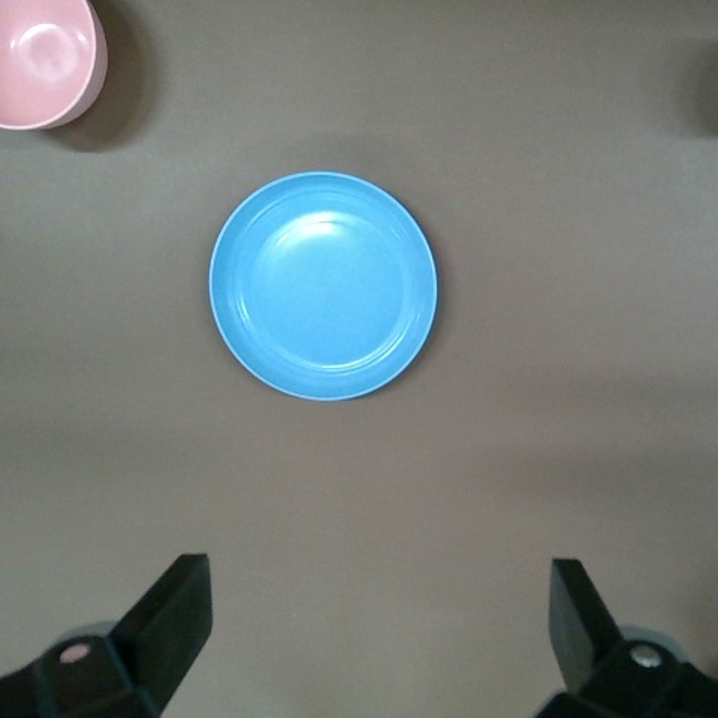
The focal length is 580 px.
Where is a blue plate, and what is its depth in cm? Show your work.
Pixel: (322, 265)
Endpoints: (323, 172), (323, 400)
Size in pixels = 400 - 172 = 228 px
Physical size ≈ 20.0 cm
Distance from the camera = focal length · physical size / size in pixels = 580 · 20.0 / 228 = 50.9 cm
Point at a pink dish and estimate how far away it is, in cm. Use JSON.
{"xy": [23, 60], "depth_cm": 47.9}
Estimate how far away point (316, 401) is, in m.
0.548
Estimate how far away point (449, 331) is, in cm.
53.4
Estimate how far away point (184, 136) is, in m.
0.502
